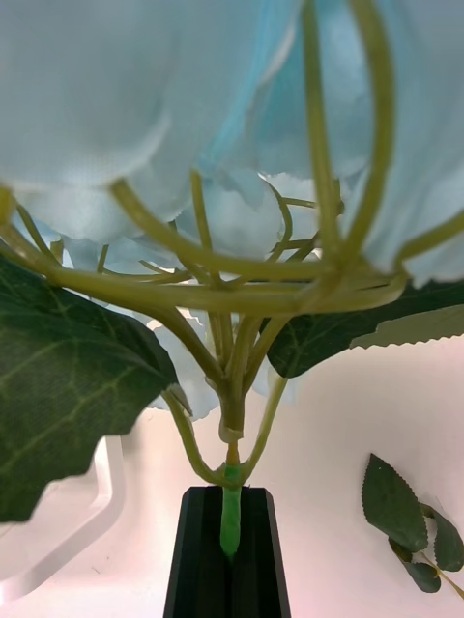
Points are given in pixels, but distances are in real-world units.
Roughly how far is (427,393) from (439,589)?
162mm

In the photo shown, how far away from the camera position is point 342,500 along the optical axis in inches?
12.50

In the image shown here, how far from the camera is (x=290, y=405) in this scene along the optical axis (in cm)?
32.2

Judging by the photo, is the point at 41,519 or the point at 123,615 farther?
the point at 123,615

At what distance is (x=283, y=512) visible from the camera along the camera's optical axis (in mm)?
324

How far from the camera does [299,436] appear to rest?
32.2cm

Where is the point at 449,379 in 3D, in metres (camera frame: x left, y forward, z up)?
(-0.178, 0.305, -0.057)

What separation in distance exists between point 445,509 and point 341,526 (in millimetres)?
85

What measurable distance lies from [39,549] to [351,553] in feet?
0.800

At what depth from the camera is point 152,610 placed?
13.43 inches

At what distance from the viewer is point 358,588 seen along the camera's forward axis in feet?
1.039

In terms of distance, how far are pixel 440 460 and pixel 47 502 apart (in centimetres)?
32.1

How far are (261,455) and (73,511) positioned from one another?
6.03 inches

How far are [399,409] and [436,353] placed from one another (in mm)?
55

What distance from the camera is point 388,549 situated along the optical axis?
0.313 metres

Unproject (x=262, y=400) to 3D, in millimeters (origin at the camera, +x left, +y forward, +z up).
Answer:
(-28, 324, -78)

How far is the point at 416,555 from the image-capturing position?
301 mm

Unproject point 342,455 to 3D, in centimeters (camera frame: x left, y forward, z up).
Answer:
(-9.5, 31.7, -12.3)

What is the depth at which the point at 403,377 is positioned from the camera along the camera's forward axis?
31.0 cm
